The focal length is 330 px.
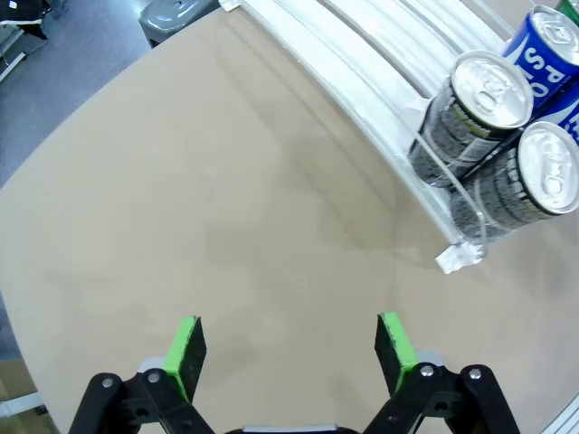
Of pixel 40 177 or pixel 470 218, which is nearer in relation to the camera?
pixel 470 218

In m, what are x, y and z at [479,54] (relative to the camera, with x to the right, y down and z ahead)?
(0.107, -0.093, 0.145)

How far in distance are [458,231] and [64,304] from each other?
0.386m

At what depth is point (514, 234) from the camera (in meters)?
0.247

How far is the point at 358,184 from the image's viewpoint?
270 mm

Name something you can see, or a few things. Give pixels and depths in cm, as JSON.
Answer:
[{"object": "black-and-green cans", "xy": [477, 108], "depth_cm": 14.4}]

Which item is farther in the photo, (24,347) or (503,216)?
(24,347)

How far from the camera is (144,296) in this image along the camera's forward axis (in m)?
0.272

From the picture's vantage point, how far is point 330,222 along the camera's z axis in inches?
10.52

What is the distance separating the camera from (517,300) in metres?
0.237

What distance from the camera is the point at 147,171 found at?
294 millimetres

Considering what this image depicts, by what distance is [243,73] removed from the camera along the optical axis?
30.2 cm

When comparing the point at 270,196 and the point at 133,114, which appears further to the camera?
the point at 133,114

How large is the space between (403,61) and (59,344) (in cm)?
46.3

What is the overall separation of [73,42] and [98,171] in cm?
201.7

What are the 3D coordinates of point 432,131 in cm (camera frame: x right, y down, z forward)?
(9.2, -5.7, 19.2)

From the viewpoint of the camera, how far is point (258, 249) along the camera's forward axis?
10.61 inches

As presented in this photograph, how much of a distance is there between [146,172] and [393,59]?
0.266 m
